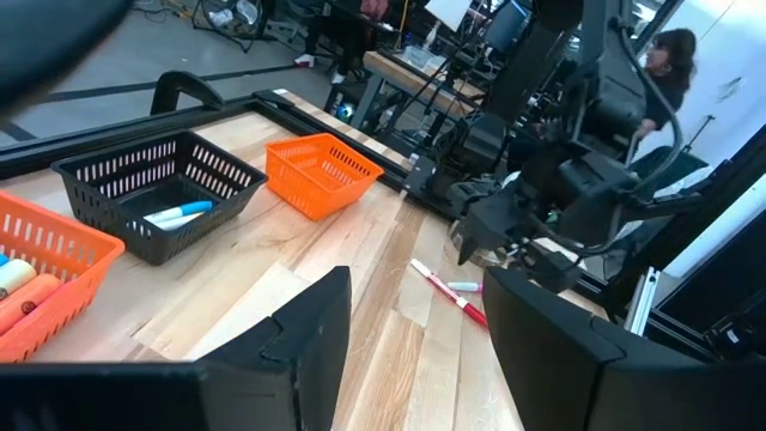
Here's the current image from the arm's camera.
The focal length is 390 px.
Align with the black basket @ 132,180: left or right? left
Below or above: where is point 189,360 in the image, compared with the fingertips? below
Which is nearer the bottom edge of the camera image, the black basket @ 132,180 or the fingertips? the fingertips
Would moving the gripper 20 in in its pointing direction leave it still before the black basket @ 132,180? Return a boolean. false
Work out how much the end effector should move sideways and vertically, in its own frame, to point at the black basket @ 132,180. 10.3 in to the left / 1.5 in down
